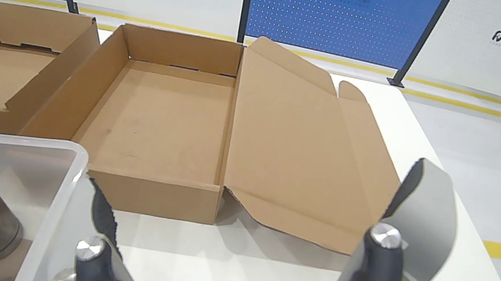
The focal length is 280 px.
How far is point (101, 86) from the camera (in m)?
0.417
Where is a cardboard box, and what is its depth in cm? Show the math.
Pixel: (176, 118)
Endpoints: (51, 96), (391, 162)
Size in the image = √((391 - 51)² + (162 - 96)²) = 346 px
Actual size ≈ 48.3 cm
Depth = focal length · actual size / size in the image = 280 · 48.3 / 346 = 39.1 cm
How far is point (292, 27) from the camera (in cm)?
226.0
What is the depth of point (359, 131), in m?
0.466
